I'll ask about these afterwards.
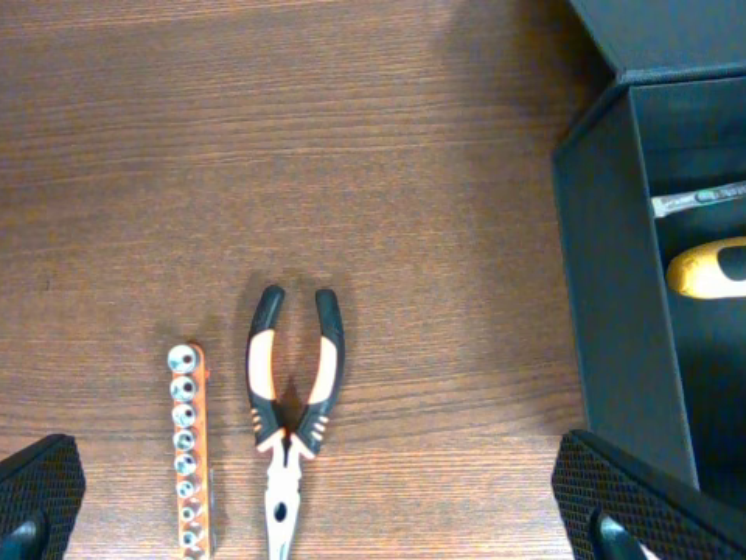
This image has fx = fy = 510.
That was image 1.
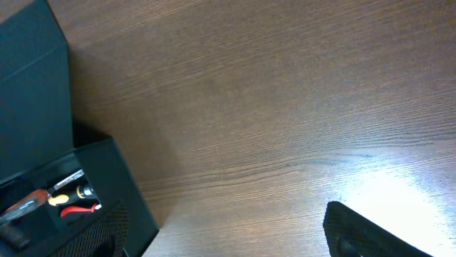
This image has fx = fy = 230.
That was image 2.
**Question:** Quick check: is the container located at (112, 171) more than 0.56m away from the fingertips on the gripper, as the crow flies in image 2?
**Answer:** No

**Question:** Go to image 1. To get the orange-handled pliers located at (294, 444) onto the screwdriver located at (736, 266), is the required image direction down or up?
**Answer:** Up

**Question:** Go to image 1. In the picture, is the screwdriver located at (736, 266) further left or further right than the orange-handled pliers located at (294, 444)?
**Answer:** Right

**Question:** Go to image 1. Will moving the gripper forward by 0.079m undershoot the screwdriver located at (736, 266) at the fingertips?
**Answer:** Yes

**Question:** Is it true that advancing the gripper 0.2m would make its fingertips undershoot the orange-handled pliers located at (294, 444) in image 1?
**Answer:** No

